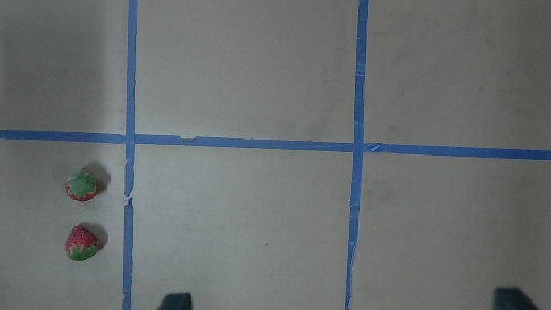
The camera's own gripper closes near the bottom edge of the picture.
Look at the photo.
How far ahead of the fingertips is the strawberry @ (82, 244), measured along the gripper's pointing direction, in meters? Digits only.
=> 0.345
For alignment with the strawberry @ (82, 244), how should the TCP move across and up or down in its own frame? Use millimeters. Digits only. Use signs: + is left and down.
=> [246, 105]
